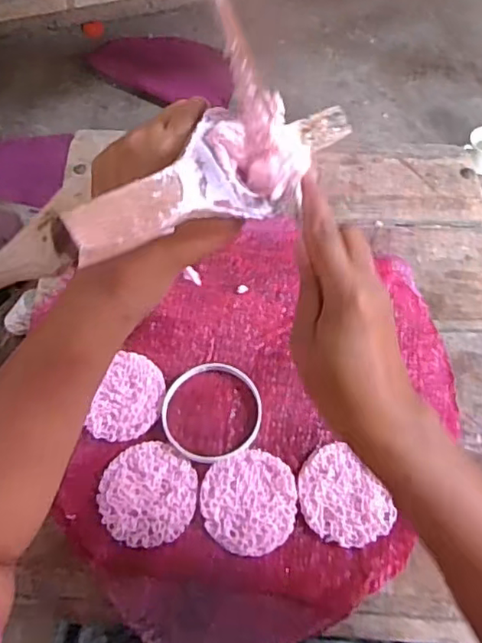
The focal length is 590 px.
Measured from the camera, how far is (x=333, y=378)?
340mm

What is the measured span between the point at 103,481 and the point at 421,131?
3.200 ft

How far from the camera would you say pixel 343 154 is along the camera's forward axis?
2.339ft

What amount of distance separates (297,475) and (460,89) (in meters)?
1.075

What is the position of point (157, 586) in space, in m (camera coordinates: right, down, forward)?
(-0.064, 0.200, 0.491)

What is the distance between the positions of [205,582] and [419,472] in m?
0.229

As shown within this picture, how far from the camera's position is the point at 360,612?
49.8 centimetres

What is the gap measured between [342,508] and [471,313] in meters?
0.246

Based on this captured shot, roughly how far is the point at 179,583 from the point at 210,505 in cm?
5.9

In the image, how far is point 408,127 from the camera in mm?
1183

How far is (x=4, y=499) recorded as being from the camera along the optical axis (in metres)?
0.375

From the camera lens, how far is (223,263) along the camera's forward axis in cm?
62.2

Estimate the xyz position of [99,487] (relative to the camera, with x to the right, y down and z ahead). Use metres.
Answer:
(-0.119, 0.135, 0.522)

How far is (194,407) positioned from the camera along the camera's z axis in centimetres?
55.9

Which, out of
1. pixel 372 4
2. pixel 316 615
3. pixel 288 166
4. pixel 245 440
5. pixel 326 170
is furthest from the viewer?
pixel 372 4

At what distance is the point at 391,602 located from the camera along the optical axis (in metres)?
0.500

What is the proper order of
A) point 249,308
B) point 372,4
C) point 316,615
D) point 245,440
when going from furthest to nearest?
point 372,4
point 249,308
point 245,440
point 316,615

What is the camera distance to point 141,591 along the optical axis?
49.0 cm

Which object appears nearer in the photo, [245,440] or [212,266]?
[245,440]

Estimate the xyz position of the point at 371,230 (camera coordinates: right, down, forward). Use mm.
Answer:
(149, -106, 660)

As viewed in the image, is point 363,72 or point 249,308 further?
point 363,72

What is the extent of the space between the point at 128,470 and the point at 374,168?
0.443 meters

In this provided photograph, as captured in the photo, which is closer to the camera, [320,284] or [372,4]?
[320,284]
